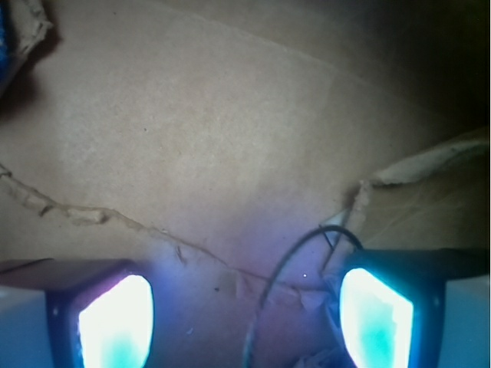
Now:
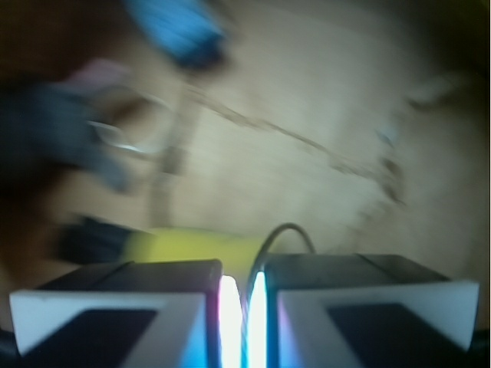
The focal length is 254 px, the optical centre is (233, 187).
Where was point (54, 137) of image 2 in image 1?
out of view
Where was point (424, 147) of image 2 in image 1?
[400, 239]
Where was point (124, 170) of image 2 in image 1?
out of view
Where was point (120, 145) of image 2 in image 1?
out of view
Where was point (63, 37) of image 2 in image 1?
out of view
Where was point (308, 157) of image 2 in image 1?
[196, 269]
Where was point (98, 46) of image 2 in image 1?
out of view
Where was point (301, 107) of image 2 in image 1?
[177, 173]
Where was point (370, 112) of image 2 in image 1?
[308, 179]
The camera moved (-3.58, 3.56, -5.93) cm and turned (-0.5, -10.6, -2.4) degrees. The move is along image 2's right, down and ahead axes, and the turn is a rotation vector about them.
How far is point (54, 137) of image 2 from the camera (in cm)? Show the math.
In image 1: out of view, so can't triangulate
Depth ≈ 11.0 cm
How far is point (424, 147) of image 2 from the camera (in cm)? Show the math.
In image 1: (400, 239)
Lens distortion: too large to triangulate
Depth ≈ 11.7 cm
